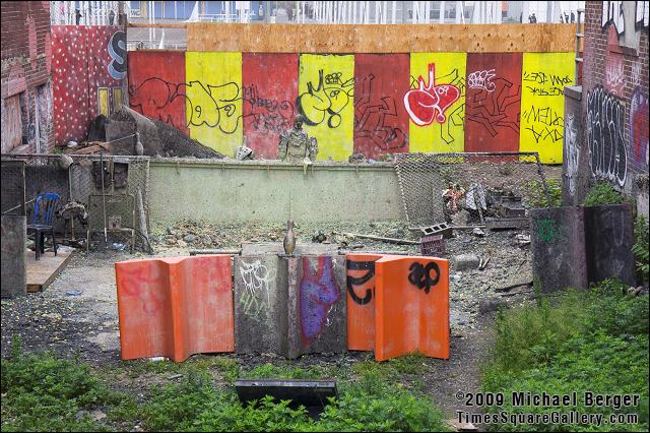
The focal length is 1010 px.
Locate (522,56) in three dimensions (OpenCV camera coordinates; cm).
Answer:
(515, -417, 2623)

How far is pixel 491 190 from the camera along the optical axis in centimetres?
1895

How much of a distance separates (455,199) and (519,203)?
1.17 meters

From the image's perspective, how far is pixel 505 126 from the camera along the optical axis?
87.0 ft

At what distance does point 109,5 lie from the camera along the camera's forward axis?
27609 millimetres

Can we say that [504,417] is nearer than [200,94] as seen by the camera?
Yes

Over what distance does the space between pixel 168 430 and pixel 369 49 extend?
17.6 m

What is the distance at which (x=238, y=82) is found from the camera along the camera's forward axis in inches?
1037

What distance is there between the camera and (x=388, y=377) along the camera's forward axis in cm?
1148

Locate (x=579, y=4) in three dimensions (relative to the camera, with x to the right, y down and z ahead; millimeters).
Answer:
(9203, -7660, 36375)

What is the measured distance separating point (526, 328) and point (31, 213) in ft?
30.3

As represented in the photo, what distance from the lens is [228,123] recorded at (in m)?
26.5

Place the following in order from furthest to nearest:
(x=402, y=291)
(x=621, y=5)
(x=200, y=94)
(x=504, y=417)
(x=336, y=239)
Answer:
(x=200, y=94) > (x=336, y=239) > (x=621, y=5) > (x=402, y=291) > (x=504, y=417)

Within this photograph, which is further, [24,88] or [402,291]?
[24,88]

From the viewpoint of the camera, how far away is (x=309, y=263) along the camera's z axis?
12.2 m

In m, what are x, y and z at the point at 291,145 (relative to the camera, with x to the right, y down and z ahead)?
(-0.68, -1.46, 20.81)

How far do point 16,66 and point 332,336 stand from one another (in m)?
9.89

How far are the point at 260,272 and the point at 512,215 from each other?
7286 millimetres

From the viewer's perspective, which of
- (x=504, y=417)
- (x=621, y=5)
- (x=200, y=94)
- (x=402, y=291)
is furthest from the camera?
(x=200, y=94)

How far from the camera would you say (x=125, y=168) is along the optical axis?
1752 centimetres

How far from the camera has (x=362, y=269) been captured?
12273 millimetres

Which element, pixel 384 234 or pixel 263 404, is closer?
pixel 263 404

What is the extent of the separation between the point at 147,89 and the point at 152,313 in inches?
601
